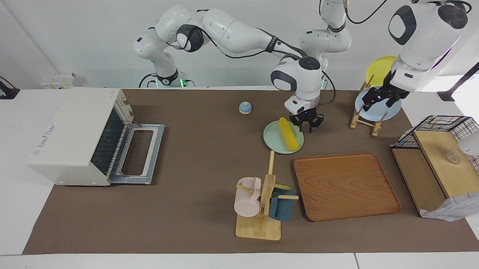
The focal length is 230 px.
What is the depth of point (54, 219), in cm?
83.6
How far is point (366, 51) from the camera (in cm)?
181.7
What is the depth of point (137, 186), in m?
0.915
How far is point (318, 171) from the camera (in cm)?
96.2
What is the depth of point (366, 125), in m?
1.110
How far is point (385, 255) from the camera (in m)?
0.789
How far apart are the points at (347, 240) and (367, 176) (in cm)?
29.1
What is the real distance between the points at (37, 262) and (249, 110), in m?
0.976
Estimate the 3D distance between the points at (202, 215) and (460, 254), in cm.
91.1
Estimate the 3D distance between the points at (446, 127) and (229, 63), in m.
1.410
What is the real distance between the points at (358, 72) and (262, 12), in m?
0.995
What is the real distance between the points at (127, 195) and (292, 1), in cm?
146.4
